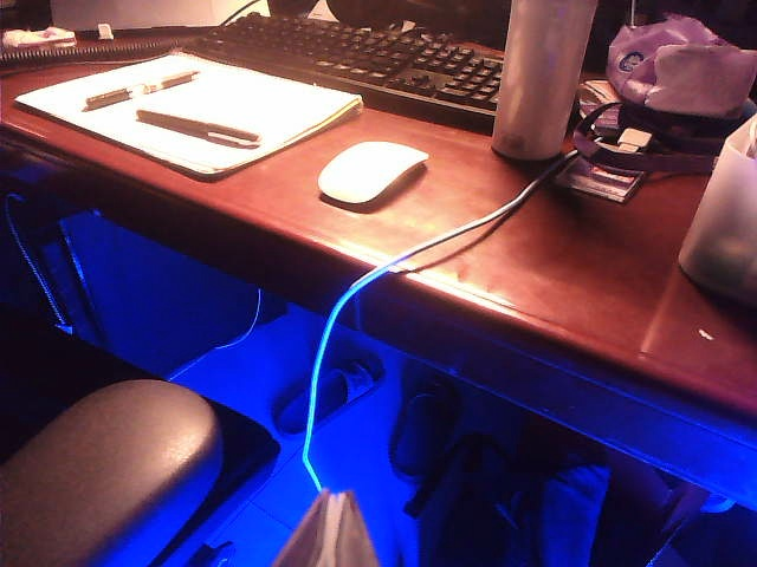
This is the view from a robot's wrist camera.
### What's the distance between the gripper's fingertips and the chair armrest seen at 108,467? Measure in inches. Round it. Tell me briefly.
From the end effector fingertips to the chair armrest seen at 108,467 it is 9 in.

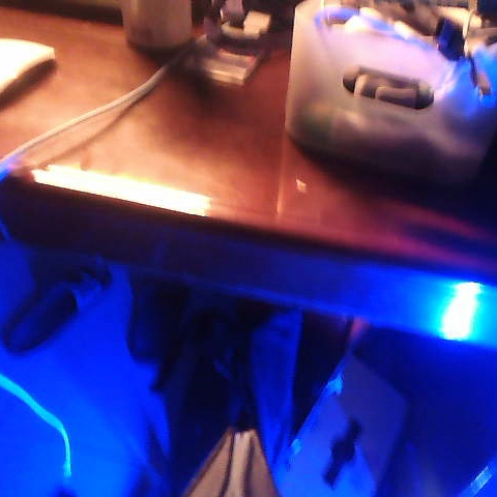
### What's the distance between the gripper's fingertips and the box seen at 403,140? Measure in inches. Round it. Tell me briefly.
From the end effector fingertips to the box seen at 403,140 it is 10 in.

